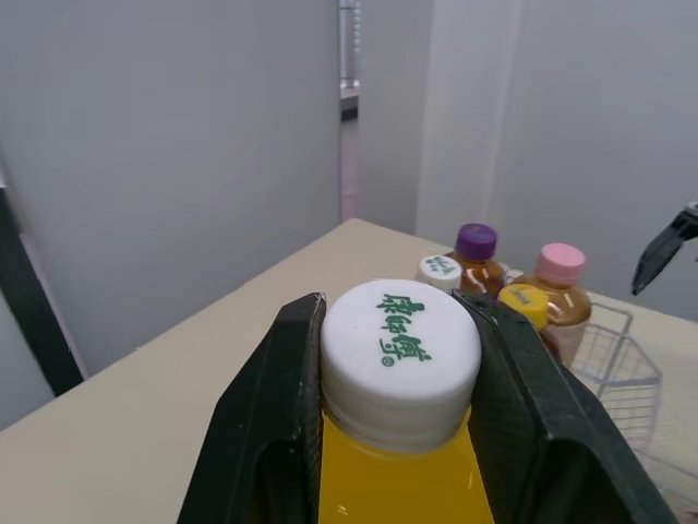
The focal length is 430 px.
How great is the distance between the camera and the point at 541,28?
0.87m

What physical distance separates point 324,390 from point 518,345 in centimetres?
3.6

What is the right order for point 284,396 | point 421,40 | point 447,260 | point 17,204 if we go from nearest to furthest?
point 284,396 < point 447,260 < point 17,204 < point 421,40

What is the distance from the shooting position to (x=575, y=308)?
306 millimetres

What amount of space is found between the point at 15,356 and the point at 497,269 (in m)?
0.69

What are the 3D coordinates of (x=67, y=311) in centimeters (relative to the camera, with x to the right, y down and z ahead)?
(-45.2, 7.6, 67.9)

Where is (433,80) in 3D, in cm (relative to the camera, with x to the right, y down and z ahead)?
(16.9, -37.3, 86.6)

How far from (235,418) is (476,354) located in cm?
4.3

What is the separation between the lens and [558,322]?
30.4cm

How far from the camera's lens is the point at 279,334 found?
7.5 centimetres

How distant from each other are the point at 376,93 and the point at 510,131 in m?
0.33

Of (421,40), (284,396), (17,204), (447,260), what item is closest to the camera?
(284,396)

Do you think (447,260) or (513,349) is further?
(447,260)

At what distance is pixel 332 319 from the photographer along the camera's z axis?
0.09m

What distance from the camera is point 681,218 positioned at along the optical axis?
13.77 inches

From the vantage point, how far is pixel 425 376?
0.07 metres

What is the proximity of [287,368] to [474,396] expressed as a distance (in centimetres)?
3.7

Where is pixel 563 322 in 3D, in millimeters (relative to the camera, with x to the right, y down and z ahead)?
(152, 42, 304)

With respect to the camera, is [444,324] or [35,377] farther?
[35,377]

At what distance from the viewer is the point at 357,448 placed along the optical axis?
8.0 cm

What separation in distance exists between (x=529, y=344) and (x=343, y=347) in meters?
0.03

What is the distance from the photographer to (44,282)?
0.62 meters
